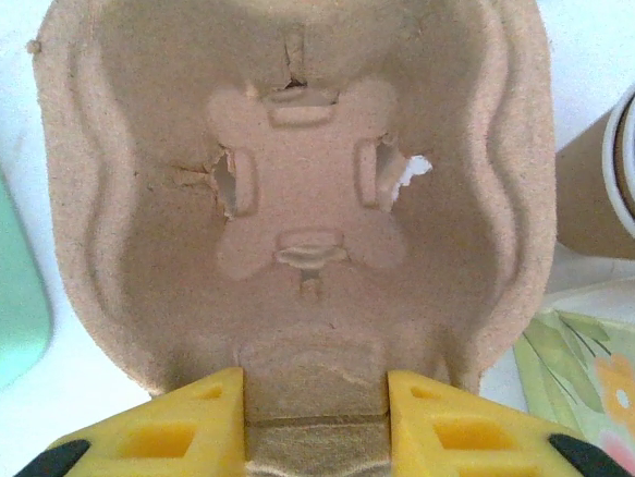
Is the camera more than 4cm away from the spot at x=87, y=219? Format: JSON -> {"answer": true}
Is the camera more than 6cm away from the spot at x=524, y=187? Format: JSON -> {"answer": true}
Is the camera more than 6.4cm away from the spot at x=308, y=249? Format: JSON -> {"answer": true}
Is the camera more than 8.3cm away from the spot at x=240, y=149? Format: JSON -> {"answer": true}
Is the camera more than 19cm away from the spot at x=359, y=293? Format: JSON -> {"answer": false}
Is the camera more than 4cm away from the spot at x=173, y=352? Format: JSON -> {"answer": true}
